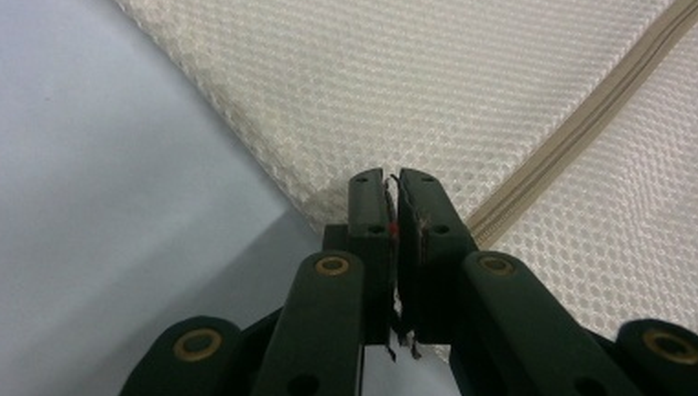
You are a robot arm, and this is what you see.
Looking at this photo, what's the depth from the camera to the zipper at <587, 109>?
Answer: 14.4 cm.
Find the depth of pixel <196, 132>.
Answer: 11.2 cm.
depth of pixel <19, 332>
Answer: 9.2 cm.
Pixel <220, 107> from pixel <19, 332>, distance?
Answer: 7.3 cm.
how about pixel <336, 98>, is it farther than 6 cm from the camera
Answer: Yes.
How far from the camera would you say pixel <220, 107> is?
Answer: 11.4 cm.
